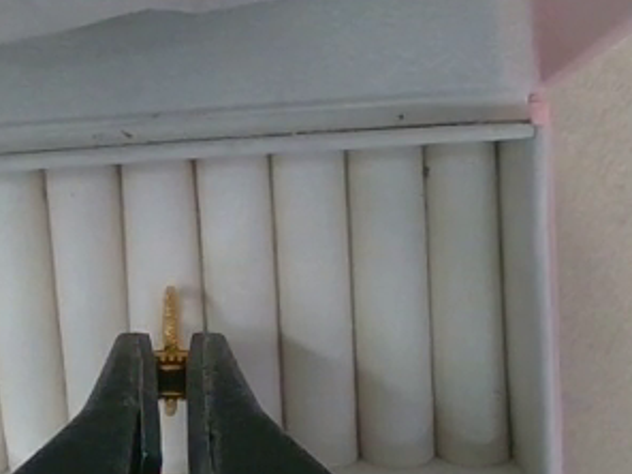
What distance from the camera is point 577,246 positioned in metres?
0.239

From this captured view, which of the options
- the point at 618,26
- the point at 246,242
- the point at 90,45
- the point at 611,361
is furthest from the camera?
the point at 611,361

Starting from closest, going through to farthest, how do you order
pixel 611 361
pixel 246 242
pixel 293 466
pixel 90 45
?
pixel 293 466 < pixel 90 45 < pixel 246 242 < pixel 611 361

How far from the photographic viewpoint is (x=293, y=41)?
147mm

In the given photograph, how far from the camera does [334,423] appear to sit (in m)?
0.169

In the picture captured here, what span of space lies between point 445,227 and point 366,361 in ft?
0.091

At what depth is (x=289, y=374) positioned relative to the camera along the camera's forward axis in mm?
169

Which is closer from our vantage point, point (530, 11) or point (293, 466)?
point (293, 466)

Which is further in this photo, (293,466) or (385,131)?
(385,131)

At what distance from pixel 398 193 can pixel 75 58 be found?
5.9 cm

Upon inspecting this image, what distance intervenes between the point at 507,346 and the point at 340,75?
57 mm

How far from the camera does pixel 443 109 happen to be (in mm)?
151

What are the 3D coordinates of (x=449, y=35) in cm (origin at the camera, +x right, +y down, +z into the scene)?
(2.0, -3.1, 14.8)

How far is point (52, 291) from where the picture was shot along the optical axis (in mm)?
164

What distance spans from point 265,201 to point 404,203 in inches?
0.94

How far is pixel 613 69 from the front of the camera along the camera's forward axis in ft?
0.769

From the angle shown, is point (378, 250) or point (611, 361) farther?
point (611, 361)

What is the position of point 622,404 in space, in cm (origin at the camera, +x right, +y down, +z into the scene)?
(7.6, 4.2, 24.6)

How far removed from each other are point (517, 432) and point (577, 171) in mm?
90

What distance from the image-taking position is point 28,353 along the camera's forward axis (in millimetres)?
164

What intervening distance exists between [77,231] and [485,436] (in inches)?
3.18

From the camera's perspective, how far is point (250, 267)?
0.165m

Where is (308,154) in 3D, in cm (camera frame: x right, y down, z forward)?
(-0.2, -1.4, 16.3)
